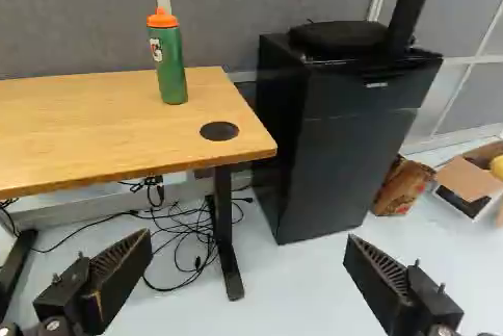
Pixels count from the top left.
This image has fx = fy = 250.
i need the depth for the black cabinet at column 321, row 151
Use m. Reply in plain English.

Along the camera's viewing axis, the black cabinet at column 321, row 151 is 0.87 m out.

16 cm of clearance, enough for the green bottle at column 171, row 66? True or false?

true

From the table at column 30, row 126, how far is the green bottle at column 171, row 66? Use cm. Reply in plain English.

distance from the table at column 30, row 126 to the green bottle at column 171, row 66 is roughly 37 cm

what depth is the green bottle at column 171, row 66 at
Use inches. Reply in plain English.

The green bottle at column 171, row 66 lies at roughly 25 in from the camera.

